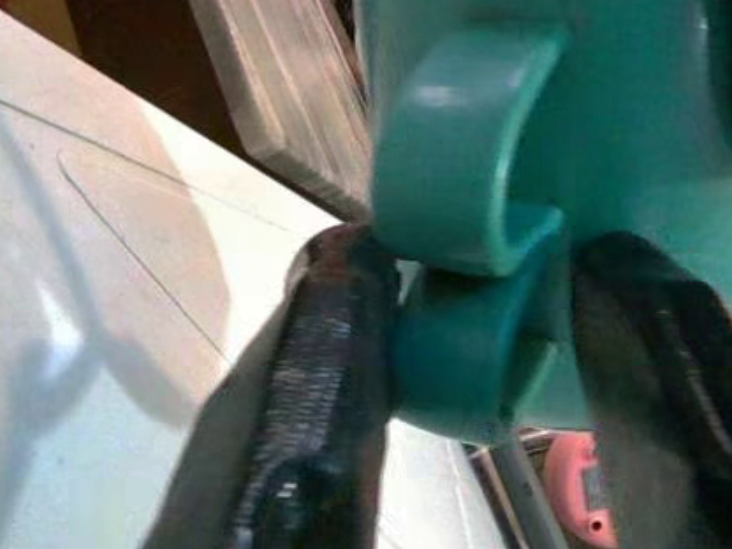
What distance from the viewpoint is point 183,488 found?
2.54 inches

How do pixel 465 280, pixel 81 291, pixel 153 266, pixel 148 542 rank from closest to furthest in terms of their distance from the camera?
pixel 148 542, pixel 465 280, pixel 81 291, pixel 153 266

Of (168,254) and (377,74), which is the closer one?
(377,74)

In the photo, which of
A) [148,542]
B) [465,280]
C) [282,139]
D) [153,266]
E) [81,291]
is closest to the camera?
[148,542]

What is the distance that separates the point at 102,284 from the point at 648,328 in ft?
0.376

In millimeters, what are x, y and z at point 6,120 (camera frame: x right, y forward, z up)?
(-72, 143, 31)

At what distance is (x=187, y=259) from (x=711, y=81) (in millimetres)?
142

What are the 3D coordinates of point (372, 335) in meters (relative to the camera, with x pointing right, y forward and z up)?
(0.001, 0.078, -0.006)

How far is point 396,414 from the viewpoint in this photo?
89 mm

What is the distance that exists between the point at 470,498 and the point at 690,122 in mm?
384

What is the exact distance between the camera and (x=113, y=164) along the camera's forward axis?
176 millimetres

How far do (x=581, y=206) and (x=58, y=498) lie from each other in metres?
0.090

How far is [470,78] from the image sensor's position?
0.078 m

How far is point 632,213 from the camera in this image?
0.095 m

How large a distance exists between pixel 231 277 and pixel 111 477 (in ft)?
0.307

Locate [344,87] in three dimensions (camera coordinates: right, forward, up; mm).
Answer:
(-20, 650, 175)

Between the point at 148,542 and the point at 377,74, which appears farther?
the point at 377,74

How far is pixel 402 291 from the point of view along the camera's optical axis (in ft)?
0.291

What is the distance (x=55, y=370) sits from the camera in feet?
0.414

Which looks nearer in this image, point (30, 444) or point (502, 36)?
point (502, 36)

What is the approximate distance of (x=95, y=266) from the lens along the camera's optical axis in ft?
0.494

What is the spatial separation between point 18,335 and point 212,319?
71 mm

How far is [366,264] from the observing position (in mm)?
86
